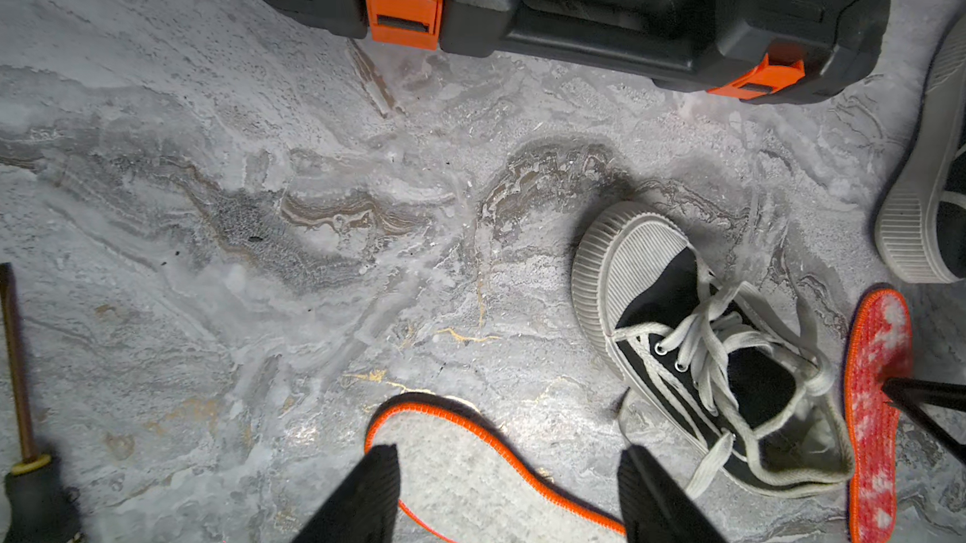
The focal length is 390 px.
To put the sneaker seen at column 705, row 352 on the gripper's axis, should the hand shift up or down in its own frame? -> down
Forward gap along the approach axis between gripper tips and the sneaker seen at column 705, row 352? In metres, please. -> 0.120
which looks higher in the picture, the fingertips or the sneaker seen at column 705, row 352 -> the sneaker seen at column 705, row 352
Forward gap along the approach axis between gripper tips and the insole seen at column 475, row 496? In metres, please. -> 0.109
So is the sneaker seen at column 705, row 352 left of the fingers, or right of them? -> right
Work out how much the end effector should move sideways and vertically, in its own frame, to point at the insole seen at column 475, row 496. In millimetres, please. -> 25 left, then 182 down
